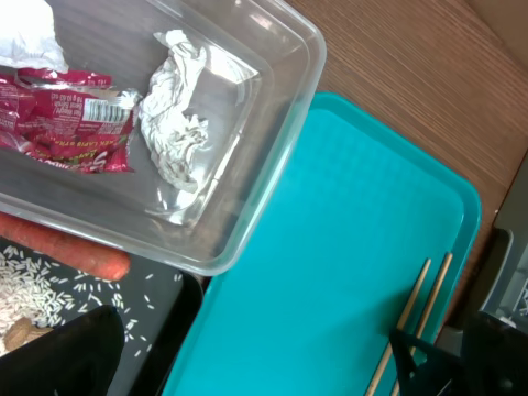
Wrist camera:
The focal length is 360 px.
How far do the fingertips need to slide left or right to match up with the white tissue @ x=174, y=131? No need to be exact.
4 inches left

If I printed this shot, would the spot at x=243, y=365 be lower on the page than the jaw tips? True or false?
true

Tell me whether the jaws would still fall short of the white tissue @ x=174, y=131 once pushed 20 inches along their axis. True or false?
false

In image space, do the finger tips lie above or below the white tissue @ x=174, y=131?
below

